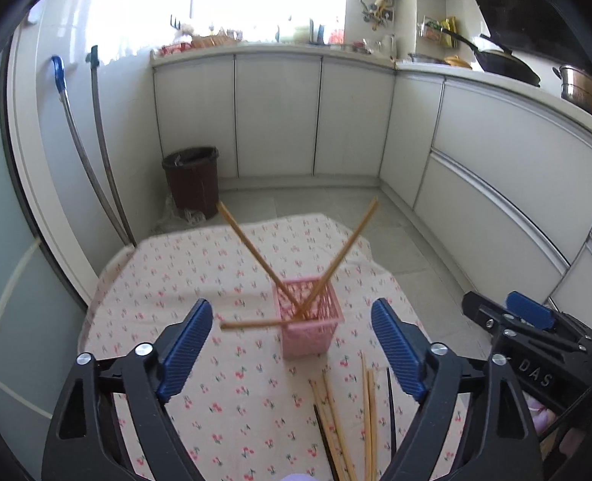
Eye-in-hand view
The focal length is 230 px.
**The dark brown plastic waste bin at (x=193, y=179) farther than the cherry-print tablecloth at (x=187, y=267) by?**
~0.430 m

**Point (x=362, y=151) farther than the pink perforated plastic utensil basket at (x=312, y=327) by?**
~0.955 m

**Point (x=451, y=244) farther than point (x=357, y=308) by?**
~0.386 m

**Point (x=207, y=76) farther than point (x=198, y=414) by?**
~0.598 m

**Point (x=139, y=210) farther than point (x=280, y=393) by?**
~0.535 m

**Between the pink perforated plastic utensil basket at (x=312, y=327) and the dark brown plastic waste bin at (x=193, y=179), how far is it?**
~0.832 m

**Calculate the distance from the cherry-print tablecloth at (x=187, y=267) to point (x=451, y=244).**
~0.902 m

